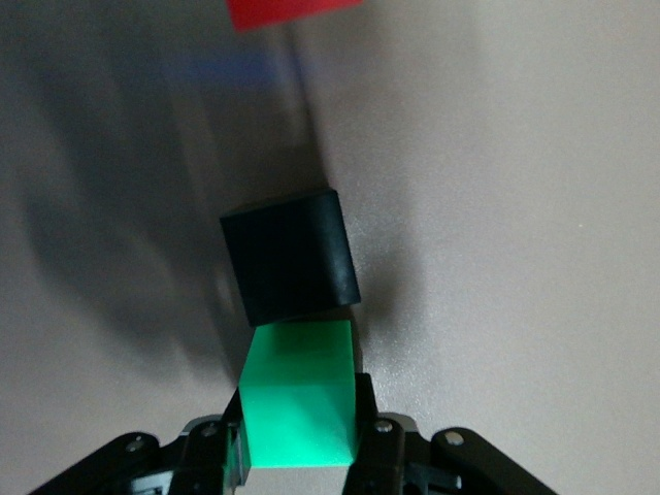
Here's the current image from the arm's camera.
The black cube near (290,259) less wide than 2.3cm? Write 1 for yes and 0 for no.
0

Give me the range from the camera to the green cube near (299,398).
12.5cm

